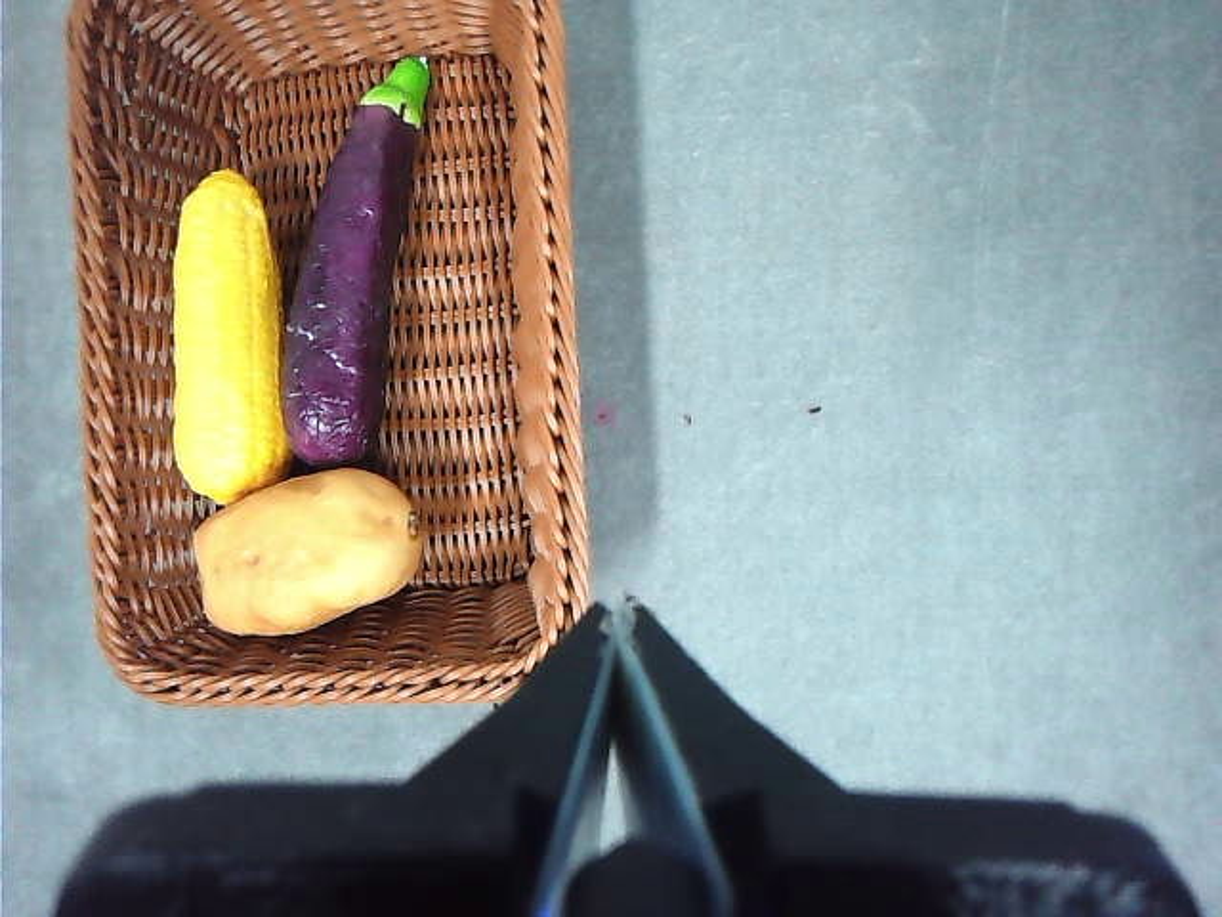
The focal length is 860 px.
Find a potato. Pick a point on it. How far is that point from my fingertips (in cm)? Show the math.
Where the fingertips would meet: pixel (625, 622), depth ≈ 13.4 cm
Potato: pixel (308, 553), depth ≈ 31.6 cm
Ahead = object depth - fingertip depth = 31.6 - 13.4 = 18.2 cm
Right of the fingertips ≈ -11.6 cm
Down from the fingertips ≈ 1.0 cm
Distance = sqrt(ahead^2 + right^2 + down^2) = sqrt(18.2^2 + (-11.6)^2 + 1.0^2) = 21.6 cm
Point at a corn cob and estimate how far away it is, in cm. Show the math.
Location: (224, 356)
Edge pixels: (217, 173), (233, 501)
Apparent size = sqrt((233 - 217)^2 + (501 - 173)^2) = 328 px
Actual size ≈ 12.9 cm
Distance = focal length * actual size / apparent size = 860 * 12.9 / 328 = 33.8 cm
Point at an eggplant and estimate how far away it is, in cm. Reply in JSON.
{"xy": [352, 281], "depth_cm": 32.8}
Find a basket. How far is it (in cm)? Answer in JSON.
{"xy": [543, 384], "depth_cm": 30.0}
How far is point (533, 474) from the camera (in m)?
0.316
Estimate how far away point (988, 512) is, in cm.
35.6
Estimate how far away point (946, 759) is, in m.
0.358
